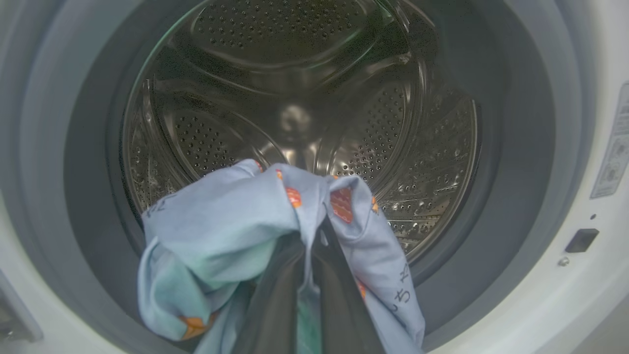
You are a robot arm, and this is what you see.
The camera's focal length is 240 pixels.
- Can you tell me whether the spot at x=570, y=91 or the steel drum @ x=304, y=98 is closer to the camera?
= spot at x=570, y=91
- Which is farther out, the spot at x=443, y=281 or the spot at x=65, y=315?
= spot at x=443, y=281
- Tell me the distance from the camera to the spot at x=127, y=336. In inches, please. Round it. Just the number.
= 6
